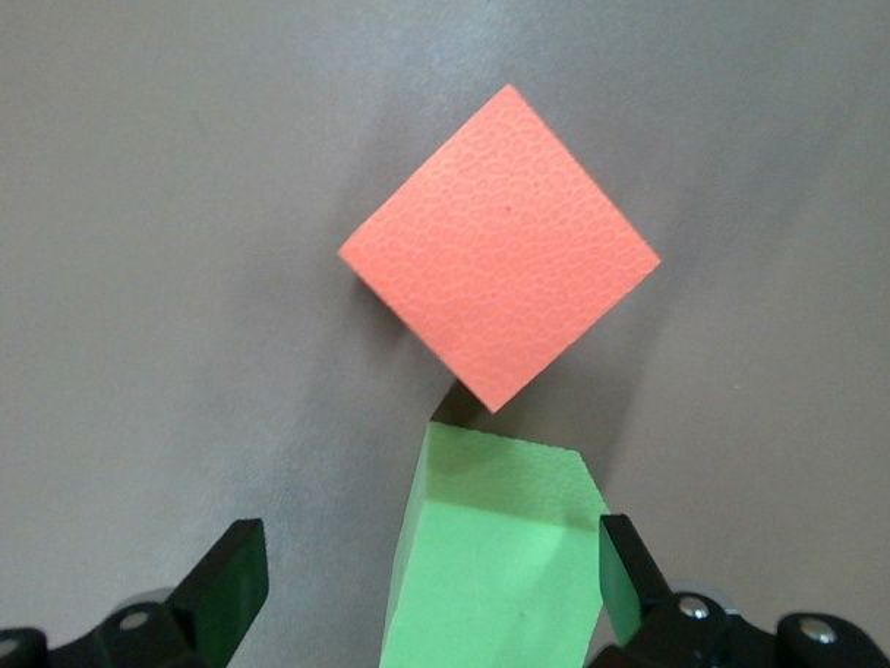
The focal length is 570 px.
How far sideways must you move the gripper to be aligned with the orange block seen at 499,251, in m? Right 0.018 m.
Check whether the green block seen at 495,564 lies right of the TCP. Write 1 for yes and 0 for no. 1
